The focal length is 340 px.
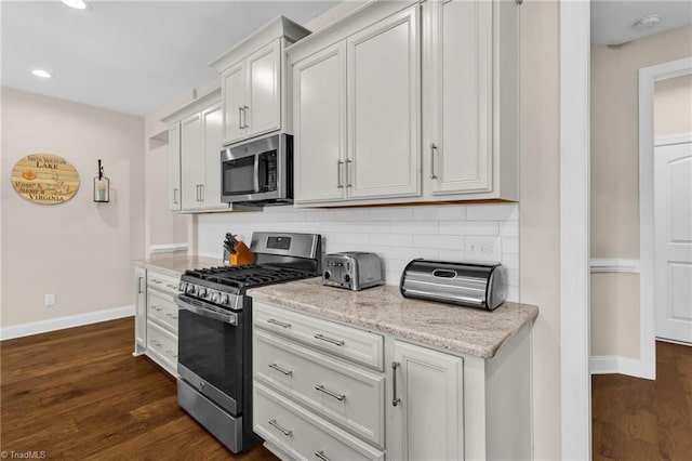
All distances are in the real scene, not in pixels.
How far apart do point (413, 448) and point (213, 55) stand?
11.0 feet

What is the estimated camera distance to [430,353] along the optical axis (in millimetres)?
1164

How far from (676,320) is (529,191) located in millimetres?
3469

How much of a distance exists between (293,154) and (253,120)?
43 cm

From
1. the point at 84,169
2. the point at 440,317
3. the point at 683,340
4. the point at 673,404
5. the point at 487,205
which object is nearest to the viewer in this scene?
the point at 440,317

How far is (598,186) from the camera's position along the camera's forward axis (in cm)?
296

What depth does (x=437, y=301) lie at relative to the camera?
60.7 inches

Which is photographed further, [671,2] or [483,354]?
[671,2]

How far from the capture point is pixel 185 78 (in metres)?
3.53

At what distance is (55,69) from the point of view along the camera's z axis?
10.9ft

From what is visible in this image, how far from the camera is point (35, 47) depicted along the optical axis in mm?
2904

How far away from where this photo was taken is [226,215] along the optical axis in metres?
3.38

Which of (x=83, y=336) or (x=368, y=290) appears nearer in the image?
(x=368, y=290)

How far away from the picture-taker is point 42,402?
2.47 meters

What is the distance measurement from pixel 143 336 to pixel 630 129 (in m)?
4.67

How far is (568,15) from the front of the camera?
4.73ft

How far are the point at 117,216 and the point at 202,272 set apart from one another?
3113mm

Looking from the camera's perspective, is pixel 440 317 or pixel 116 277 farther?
pixel 116 277

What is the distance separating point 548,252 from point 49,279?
5144mm

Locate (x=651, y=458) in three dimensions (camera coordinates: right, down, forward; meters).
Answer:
(1.63, 1.21, 1.80)

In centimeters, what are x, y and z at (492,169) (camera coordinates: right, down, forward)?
(59, -24, 135)

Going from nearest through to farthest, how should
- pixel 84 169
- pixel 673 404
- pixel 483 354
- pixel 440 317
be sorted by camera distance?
pixel 483 354 → pixel 440 317 → pixel 673 404 → pixel 84 169

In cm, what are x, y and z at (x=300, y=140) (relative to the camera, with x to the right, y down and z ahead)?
(-28, -56, 209)
